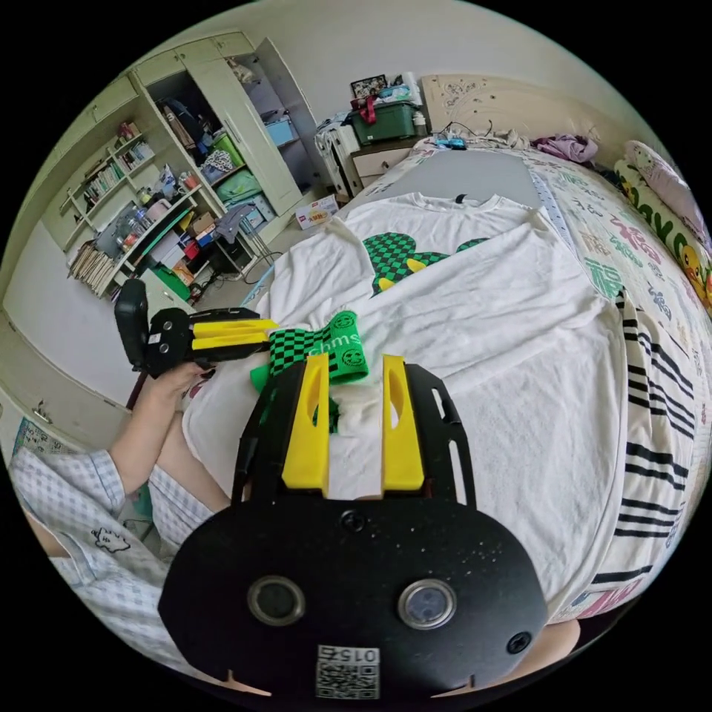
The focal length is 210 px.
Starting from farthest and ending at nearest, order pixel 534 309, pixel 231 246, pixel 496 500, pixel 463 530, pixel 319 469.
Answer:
pixel 231 246
pixel 534 309
pixel 496 500
pixel 319 469
pixel 463 530

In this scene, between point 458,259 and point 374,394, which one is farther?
point 458,259

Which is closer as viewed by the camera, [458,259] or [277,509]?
[277,509]

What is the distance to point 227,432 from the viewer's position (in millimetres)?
303

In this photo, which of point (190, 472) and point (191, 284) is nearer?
point (190, 472)

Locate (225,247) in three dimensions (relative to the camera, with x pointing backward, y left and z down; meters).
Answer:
(-1.621, 1.273, -1.115)

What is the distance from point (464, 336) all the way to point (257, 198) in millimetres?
2911

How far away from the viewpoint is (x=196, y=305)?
216.7 centimetres

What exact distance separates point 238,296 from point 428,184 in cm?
194.4

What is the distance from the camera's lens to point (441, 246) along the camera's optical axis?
0.362 meters

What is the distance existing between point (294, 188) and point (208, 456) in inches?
123.78

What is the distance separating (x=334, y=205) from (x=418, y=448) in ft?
8.110

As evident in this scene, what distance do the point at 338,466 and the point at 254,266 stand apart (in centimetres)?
245.3

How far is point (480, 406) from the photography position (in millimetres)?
210

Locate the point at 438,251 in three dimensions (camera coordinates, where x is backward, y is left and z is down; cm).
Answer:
(-35.7, -16.0, -21.7)

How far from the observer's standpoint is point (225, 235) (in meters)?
1.324

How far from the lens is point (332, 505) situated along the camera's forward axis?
4.8 centimetres

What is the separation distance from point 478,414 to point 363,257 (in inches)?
14.46

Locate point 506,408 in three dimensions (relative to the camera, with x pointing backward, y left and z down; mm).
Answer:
(-199, -170, 52)

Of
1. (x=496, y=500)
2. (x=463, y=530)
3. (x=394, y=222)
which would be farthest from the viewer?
(x=394, y=222)

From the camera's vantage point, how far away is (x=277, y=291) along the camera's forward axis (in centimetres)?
42.6

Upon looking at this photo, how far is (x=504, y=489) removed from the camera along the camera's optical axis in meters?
0.160

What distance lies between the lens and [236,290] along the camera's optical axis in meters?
1.928
